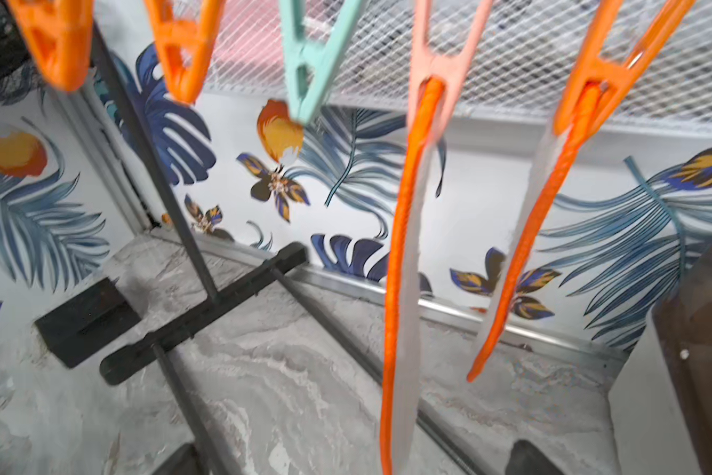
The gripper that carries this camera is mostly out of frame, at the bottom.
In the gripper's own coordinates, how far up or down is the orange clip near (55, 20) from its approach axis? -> Up 101 millimeters.
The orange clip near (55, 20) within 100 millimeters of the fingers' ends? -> No.
